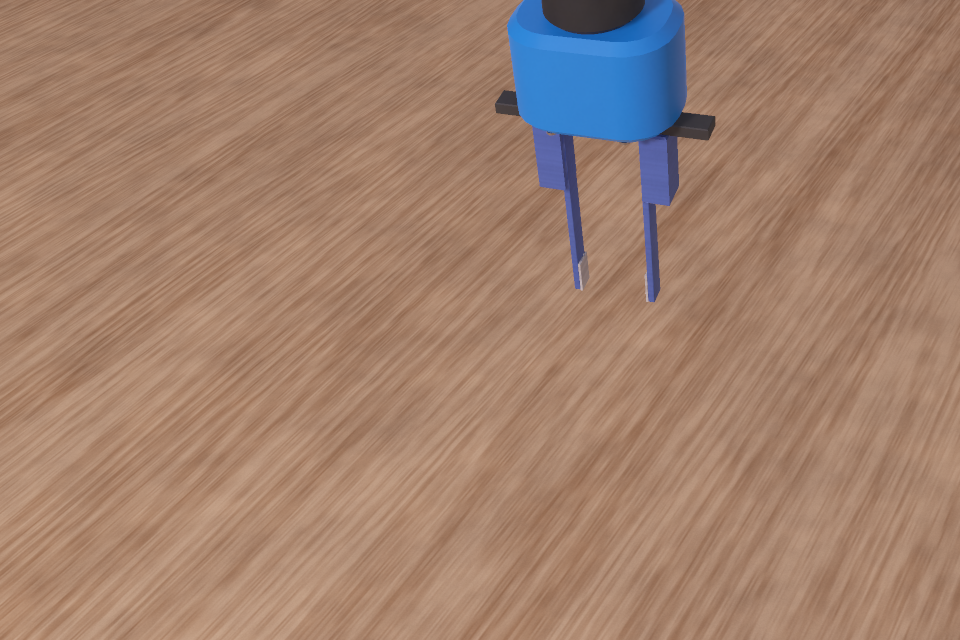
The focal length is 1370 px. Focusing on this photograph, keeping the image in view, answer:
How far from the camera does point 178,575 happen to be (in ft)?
2.540

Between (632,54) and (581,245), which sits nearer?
(632,54)

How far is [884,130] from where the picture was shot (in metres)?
1.203

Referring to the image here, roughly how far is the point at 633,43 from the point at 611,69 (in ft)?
0.046

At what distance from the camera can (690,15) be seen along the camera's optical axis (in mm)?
1471

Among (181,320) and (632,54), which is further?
(181,320)

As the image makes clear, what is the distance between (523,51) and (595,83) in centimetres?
3.4

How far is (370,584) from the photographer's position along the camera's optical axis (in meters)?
0.758

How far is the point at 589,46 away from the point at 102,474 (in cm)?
45.4

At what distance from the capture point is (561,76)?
0.581 m

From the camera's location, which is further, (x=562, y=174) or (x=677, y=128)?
(x=562, y=174)

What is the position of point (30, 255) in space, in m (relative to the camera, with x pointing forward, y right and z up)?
(1.107, -0.362, 0.052)

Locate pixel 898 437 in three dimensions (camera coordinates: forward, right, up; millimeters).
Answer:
(839, 255, -72)

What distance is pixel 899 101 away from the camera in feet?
4.108

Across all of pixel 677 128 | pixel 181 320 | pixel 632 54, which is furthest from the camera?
pixel 181 320

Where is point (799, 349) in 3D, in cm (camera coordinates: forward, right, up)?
(92.5, 21.5, -2.0)

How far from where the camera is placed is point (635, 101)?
1.896 ft

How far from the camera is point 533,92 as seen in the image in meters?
0.594

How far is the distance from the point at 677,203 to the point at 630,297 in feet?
0.492

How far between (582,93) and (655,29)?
4.1 cm

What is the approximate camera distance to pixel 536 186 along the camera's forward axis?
1154mm

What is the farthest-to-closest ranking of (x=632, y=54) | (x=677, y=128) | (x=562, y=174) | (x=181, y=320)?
1. (x=181, y=320)
2. (x=562, y=174)
3. (x=677, y=128)
4. (x=632, y=54)

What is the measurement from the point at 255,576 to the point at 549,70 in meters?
0.349
